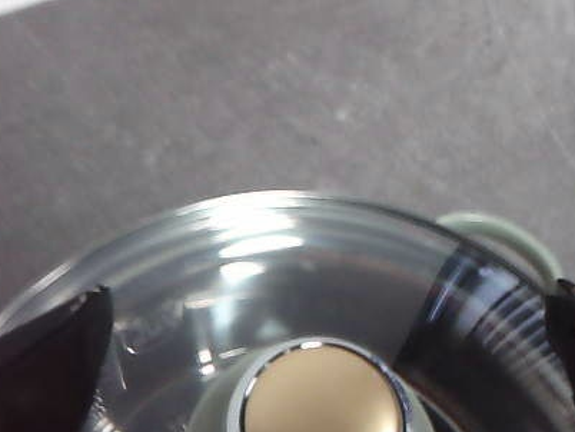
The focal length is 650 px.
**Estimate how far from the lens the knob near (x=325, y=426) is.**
16.4 centimetres.

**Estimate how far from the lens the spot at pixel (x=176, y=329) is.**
26.2 centimetres.

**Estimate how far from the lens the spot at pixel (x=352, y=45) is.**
58.4 centimetres.

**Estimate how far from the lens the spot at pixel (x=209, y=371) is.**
27.1 centimetres.

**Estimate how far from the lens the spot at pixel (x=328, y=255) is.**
27.7 centimetres.

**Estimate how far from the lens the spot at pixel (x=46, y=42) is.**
56.9 centimetres.

